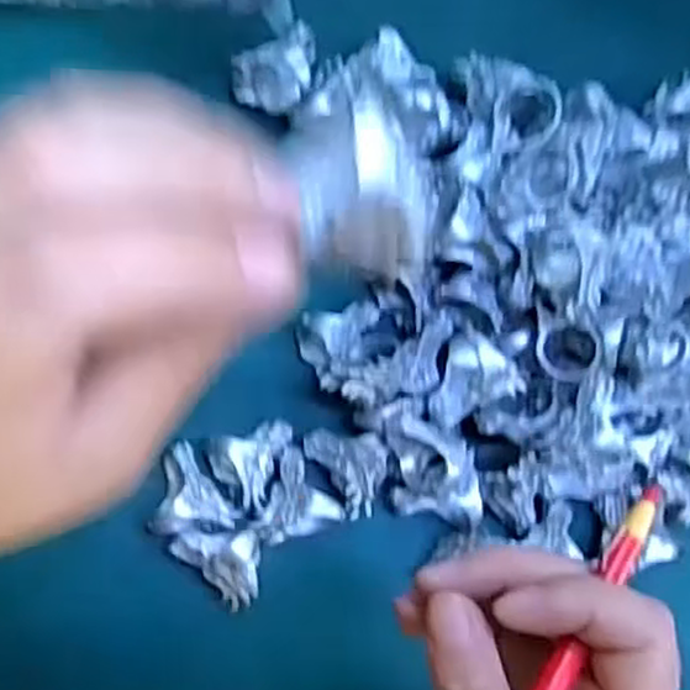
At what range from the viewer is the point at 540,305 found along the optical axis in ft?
1.263

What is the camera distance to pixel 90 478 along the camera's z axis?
0.593 ft

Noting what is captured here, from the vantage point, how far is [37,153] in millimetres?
141

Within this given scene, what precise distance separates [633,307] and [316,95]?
0.157 m

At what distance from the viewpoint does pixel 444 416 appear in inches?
14.59

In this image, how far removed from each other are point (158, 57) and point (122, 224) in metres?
0.291

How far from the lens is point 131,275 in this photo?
0.141 m

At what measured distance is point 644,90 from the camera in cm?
47.3

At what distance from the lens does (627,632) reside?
0.792ft

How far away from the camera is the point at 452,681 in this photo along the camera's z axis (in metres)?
0.248

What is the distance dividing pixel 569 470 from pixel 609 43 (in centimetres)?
21.1

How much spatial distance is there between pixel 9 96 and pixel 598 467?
0.292 m

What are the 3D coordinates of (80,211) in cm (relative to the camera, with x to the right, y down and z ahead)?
(-4.1, -2.0, 13.9)

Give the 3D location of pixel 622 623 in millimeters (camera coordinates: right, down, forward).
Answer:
(73, 75, 241)

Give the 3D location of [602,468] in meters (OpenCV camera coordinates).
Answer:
(0.105, 0.054, 0.389)

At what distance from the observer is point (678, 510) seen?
1.344 ft
